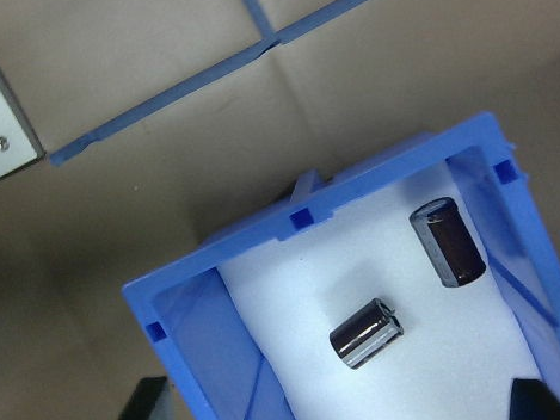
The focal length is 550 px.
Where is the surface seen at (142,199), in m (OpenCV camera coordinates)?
(-0.102, -0.008, 0.413)

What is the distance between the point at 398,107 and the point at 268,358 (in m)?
0.200

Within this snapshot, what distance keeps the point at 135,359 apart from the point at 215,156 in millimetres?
175

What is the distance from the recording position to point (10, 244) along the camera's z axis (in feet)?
1.410

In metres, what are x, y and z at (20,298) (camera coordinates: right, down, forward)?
(-0.205, 0.070, 0.438)

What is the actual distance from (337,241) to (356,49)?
0.132 m

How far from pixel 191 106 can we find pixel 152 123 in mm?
32

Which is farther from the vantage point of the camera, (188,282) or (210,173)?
(210,173)

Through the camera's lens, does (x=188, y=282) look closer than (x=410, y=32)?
Yes

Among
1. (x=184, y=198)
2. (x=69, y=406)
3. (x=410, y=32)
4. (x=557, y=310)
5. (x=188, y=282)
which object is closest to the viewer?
(x=557, y=310)

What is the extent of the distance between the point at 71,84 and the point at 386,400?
323mm

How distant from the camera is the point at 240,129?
39.6 centimetres

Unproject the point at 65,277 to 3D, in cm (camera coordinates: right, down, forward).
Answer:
(-16.7, 5.2, 43.1)

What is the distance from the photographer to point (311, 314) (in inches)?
15.28

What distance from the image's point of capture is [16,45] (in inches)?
15.77

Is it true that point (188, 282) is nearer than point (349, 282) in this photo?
Yes

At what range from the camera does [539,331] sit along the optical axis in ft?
1.034

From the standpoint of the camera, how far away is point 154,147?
0.405 meters

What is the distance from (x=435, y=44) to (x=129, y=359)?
0.328 metres

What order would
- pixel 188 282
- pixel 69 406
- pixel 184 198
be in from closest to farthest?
pixel 188 282 < pixel 184 198 < pixel 69 406

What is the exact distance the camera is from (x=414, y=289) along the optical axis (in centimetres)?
38.0

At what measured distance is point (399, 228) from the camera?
1.220 ft

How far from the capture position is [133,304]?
279 mm
